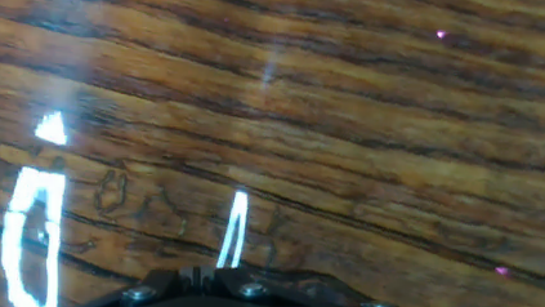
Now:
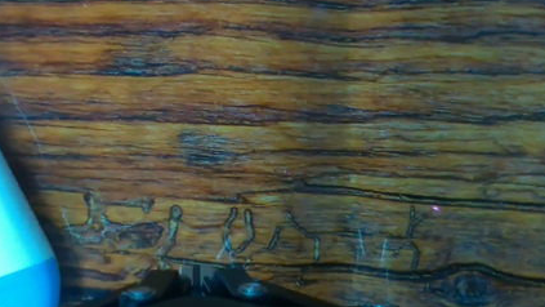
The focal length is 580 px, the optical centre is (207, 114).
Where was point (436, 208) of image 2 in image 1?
[299, 213]
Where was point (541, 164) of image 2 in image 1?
[415, 197]
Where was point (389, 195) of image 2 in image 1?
[259, 191]
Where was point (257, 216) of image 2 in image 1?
[130, 182]
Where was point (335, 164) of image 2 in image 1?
[217, 152]
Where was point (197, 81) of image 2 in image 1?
[103, 47]
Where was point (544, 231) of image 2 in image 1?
[401, 262]
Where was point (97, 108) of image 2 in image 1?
[9, 52]
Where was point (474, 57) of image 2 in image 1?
[369, 80]
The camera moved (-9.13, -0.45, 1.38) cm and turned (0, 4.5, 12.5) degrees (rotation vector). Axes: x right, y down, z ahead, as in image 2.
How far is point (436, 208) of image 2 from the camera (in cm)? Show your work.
Same point in image 1: (299, 213)
Lens distortion: small
Corrected for the turn = (299, 213) rotated by (0, -4.5, -12.5) degrees = (272, 195)
Shift in x = 272 − 436 = -164 px
Pixels from centre = 272 − 207 = 65 px
Depth = (focal length × move right − pixels from centre × move ahead) / shift = (580 × (-9.13) − 65 × 1.38) / (-164) = (-5295.4 − 89.7) / (-164) = -5385.1 / (-164) = 32.8 cm
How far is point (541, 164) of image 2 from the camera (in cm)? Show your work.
Same point in image 1: (415, 197)
Lens distortion: small
Corrected for the turn = (415, 197) rotated by (0, -4.5, -12.5) degrees = (378, 154)
Shift in x = 378 − 541 = -163 px
Pixels from centre = 378 − 207 = 171 px
Depth = (focal length × move right − pixels from centre × move ahead) / shift = (580 × (-9.13) − 171 × 1.38) / (-163) = (-5295.4 − 235.98) / (-163) = -5531.38 / (-163) = 33.9 cm
